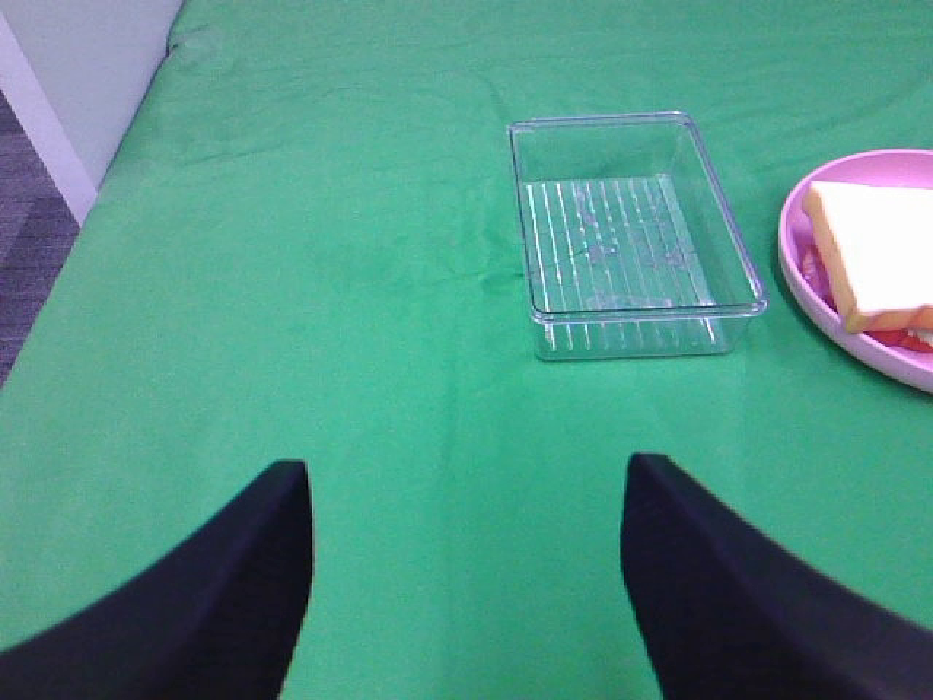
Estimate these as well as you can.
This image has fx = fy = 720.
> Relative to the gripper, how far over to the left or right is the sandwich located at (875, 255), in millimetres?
248 millimetres to the right.
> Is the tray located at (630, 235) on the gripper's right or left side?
Right.
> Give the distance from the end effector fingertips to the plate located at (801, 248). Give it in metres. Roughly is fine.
0.43 metres.
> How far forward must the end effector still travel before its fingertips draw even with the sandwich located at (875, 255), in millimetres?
310 millimetres.
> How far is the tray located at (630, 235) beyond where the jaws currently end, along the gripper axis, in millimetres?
394 millimetres.
